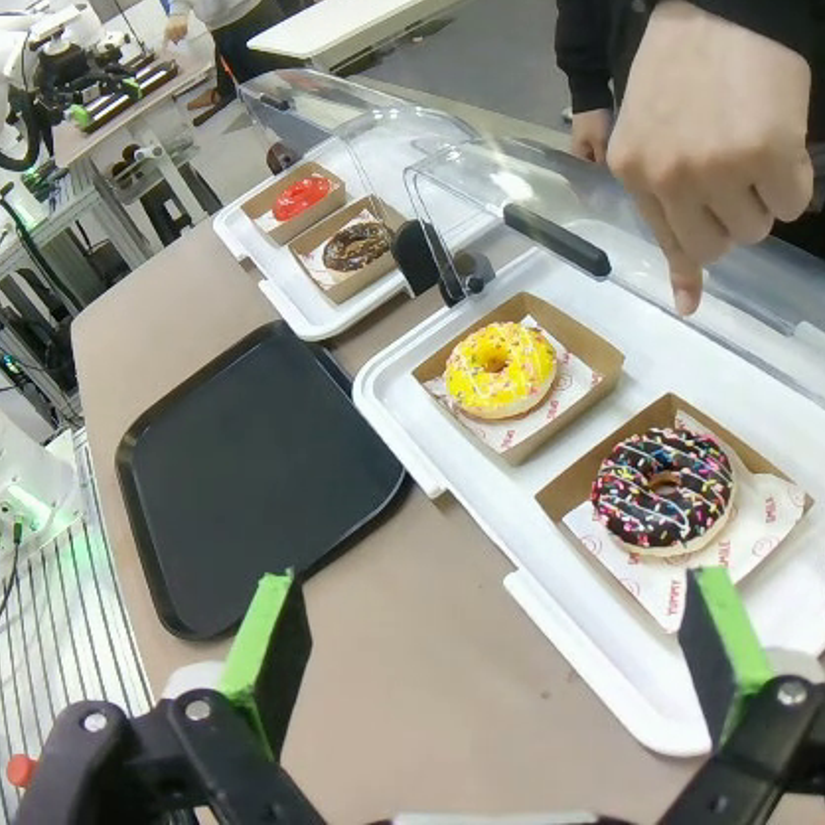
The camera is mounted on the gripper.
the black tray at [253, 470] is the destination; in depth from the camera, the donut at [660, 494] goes farther
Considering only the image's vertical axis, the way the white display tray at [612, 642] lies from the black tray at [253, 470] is down.
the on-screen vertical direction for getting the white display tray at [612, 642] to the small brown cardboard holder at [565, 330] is up
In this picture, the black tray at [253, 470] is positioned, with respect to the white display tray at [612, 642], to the left.
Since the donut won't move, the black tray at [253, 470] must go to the right in the image to meet it.
